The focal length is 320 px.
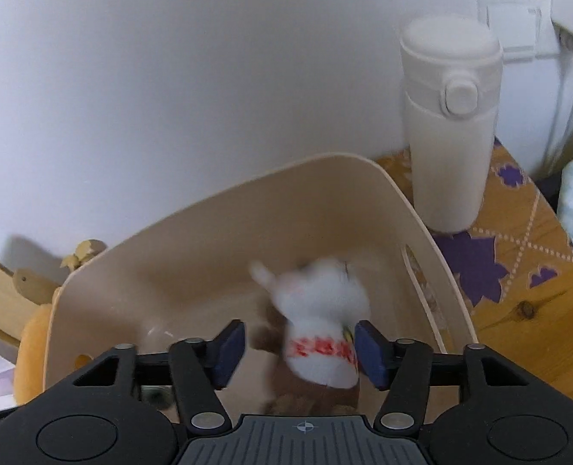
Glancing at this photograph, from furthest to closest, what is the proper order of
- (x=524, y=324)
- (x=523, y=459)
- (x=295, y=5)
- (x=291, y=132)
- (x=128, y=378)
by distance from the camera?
1. (x=291, y=132)
2. (x=295, y=5)
3. (x=524, y=324)
4. (x=128, y=378)
5. (x=523, y=459)

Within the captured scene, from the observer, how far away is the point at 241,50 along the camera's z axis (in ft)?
0.96

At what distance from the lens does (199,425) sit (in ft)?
0.17

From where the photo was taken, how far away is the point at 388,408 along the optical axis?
57mm

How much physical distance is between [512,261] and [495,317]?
5.7 centimetres

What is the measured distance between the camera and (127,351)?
0.08 m

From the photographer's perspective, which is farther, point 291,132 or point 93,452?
point 291,132

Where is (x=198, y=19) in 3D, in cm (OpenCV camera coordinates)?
(-9.2, -21.7, 25.7)

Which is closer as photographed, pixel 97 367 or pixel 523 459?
pixel 523 459

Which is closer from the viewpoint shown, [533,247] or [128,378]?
[128,378]

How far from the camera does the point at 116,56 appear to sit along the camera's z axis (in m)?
0.26

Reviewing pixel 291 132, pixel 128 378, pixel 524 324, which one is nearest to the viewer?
pixel 128 378

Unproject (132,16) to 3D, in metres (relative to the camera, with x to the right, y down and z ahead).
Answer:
(-0.154, -0.213, 0.228)

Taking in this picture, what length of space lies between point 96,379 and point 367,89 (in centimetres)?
36.9

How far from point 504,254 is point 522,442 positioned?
0.814 feet

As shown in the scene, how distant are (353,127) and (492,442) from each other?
1.221ft

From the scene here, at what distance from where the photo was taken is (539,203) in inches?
9.63

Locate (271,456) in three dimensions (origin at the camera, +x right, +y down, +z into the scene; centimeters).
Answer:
(-0.3, 3.9, 4.5)

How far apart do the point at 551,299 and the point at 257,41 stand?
376 millimetres

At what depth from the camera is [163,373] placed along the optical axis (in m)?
0.08

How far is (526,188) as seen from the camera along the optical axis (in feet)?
0.85

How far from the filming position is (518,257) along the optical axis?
225mm

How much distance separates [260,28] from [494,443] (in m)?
0.35
